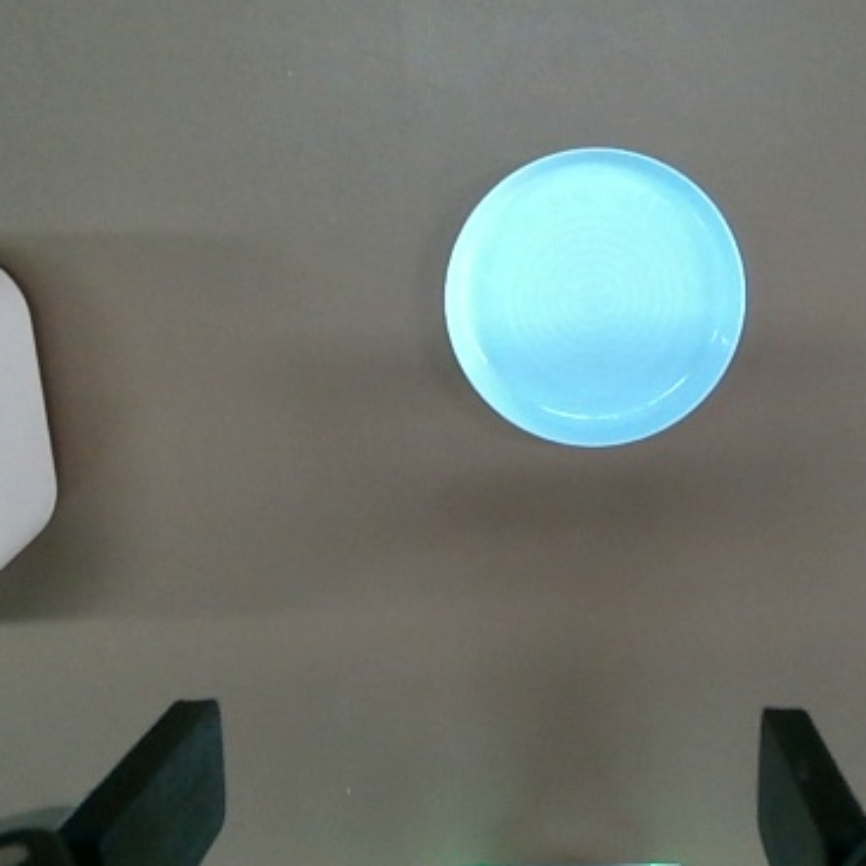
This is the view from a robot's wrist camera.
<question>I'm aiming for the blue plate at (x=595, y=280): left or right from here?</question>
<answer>Right</answer>
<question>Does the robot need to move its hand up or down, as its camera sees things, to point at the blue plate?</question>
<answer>Up</answer>
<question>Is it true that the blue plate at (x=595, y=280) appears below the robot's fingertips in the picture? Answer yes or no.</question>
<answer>No</answer>
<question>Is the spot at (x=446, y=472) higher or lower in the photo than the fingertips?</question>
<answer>Higher</answer>
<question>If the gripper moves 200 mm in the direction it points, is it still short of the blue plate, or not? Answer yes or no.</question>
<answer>Yes</answer>
